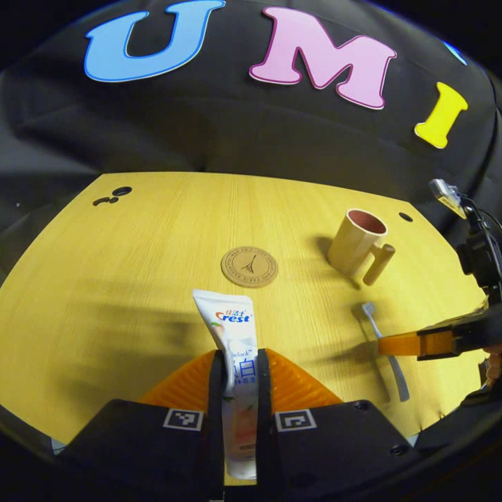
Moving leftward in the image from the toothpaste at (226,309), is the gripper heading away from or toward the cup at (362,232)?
away from
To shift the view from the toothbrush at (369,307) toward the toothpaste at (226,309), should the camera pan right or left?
left
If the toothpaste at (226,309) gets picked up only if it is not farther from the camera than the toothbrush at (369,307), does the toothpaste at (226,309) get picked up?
yes
